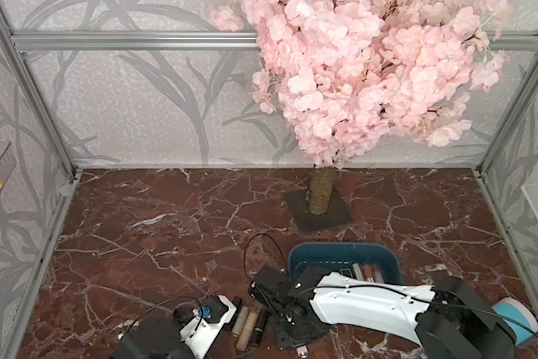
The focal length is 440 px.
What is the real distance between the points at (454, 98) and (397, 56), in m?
0.133
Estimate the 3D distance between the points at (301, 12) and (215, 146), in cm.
69.1
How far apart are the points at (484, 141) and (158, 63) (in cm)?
89.5
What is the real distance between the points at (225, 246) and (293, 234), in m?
0.172
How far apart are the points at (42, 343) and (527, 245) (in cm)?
115.4
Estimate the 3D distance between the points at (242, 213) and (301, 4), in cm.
65.3
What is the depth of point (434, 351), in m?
0.498
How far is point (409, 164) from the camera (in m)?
1.269
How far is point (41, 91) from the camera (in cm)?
105.5
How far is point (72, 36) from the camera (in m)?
0.971
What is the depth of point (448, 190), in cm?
118.5
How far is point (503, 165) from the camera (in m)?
1.201
